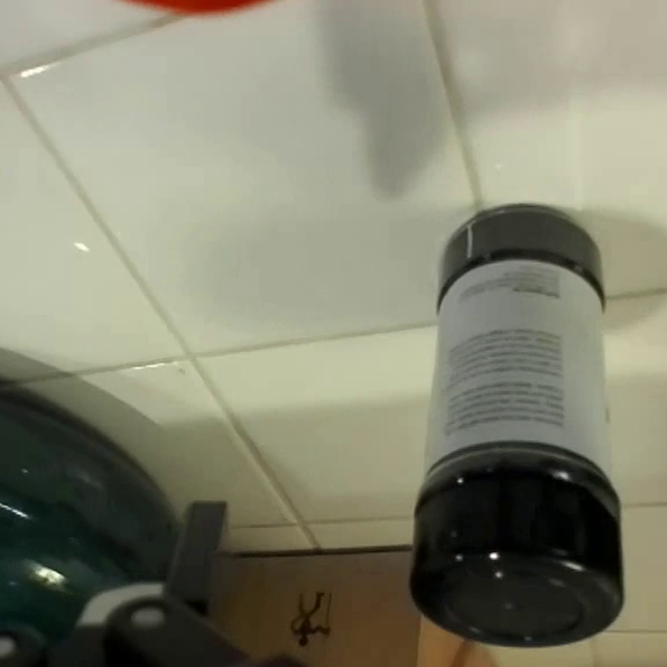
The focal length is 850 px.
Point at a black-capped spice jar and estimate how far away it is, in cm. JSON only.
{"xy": [514, 577], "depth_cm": 17.1}
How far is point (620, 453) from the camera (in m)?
0.303
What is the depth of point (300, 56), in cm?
20.6
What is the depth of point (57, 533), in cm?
30.9
